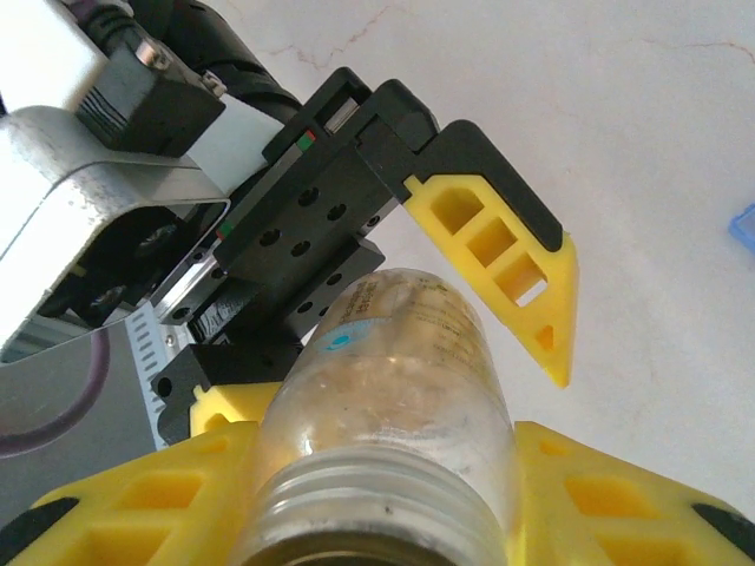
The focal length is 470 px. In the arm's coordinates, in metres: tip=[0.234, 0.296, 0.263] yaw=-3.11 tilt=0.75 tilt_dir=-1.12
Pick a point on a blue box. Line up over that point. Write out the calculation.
Blue box: at (744, 224)
Going straight down, the gripper lands at: (381, 448)
Error right in the picture ≈ 0.142 m
Error up in the picture ≈ 0.104 m
Picture right, in the arm's axes = (cos(yaw), sin(yaw)) = (cos(-3.11), sin(-3.11)) = (-1.000, -0.032)
Picture up, in the arm's axes = (-sin(yaw), cos(yaw)) = (0.032, -1.000)
Move = error right × picture right + error up × picture up = 0.142 × (-1.000, -0.032) + 0.104 × (0.032, -1.000) = (-0.139, -0.109) m
New position = tip + move = (0.234, 0.296) + (-0.139, -0.109) = (0.095, 0.187) m
Distance to move = √((-0.139)² + (-0.109)²) = 0.177 m
Already lined up (within 0.02 m)? 0.177 ≥ 0.02, so no
